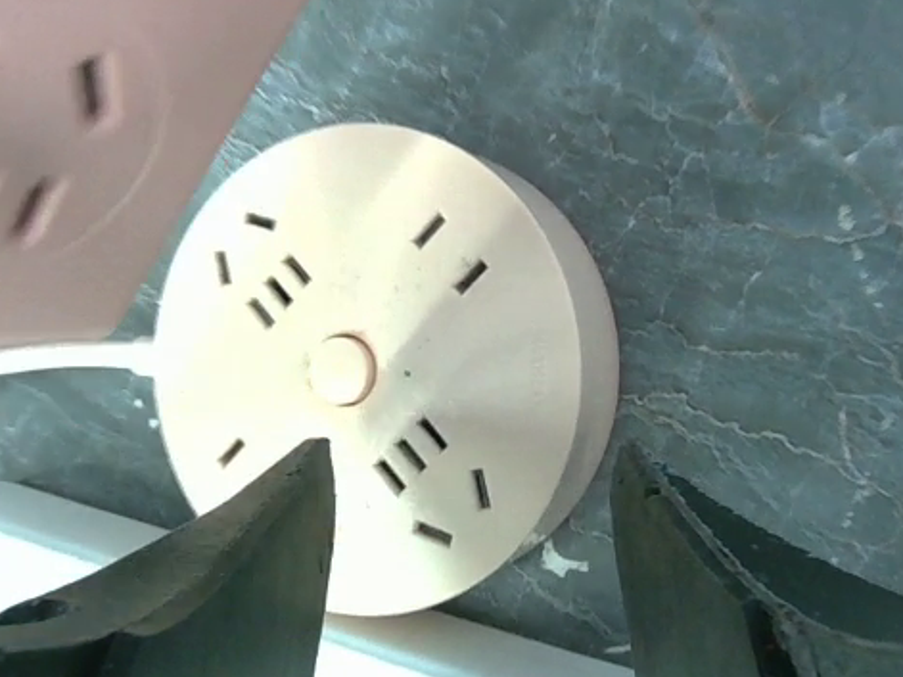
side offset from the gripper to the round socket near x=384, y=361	left: 0.018 m
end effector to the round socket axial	0.023 m
